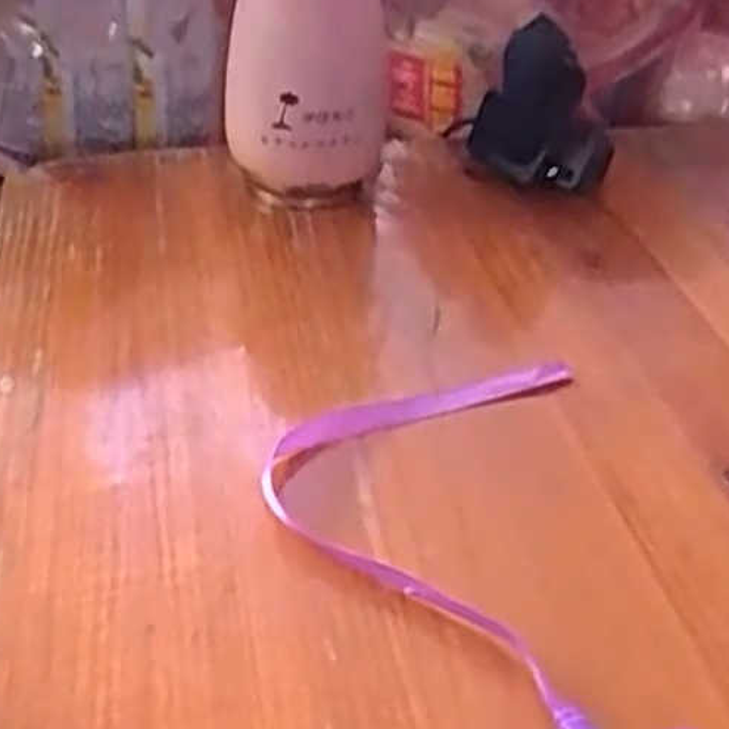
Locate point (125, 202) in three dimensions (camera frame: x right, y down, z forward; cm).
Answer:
(-12.2, -8.3, 54.2)

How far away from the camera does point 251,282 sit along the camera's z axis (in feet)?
1.595

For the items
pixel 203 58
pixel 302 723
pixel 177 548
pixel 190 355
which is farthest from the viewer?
pixel 203 58

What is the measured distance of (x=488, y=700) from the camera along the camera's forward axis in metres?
0.299

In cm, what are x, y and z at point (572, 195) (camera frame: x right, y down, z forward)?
(10.4, -8.5, 55.9)

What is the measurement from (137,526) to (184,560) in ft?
0.073

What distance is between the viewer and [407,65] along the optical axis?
0.640 meters

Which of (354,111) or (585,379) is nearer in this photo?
(585,379)

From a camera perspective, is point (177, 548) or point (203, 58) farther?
point (203, 58)

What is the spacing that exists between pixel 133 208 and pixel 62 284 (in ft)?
0.258

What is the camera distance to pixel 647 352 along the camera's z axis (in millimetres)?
451

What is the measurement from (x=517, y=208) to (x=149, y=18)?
0.224 meters

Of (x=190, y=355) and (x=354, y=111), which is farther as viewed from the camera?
(x=354, y=111)

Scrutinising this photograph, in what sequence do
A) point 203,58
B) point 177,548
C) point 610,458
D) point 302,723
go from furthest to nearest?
point 203,58 > point 610,458 > point 177,548 > point 302,723

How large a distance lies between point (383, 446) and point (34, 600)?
0.438 feet

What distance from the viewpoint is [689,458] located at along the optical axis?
39.2cm

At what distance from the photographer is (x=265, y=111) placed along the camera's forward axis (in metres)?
0.499

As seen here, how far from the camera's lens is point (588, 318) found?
0.475m

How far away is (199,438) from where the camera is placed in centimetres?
38.6

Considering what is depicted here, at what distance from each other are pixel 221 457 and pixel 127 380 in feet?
0.225

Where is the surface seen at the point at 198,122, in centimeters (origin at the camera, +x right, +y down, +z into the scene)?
(-9.5, -13.8, 61.3)

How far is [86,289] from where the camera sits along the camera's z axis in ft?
1.549

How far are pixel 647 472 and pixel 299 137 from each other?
22.1 centimetres
